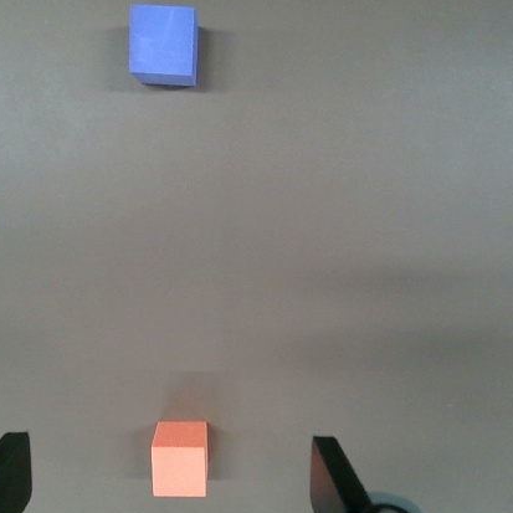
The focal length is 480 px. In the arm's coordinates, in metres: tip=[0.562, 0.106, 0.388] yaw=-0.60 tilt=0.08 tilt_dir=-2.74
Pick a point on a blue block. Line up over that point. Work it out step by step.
Blue block: at (163, 31)
Going straight down, the gripper lands at: (208, 260)
Gap right in the image ≈ -0.037 m
Gap up in the image ≈ 0.226 m
Image right, in the arm's axes = (cos(yaw), sin(yaw)) = (cos(-0.60), sin(-0.60)) = (0.825, -0.565)
Image up, in the arm's axes = (-sin(yaw), cos(yaw)) = (0.565, 0.825)
Move = gap right × image right + gap up × image up = -0.037 × (0.825, -0.565) + 0.226 × (0.565, 0.825) = (0.097, 0.207) m
New position = tip + move = (0.562, 0.106) + (0.097, 0.207) = (0.659, 0.313) m
Length of the move = √(0.097² + 0.207²) = 0.229 m
Lined up already (within 0.02 m)? 0.229 ≥ 0.02, so no
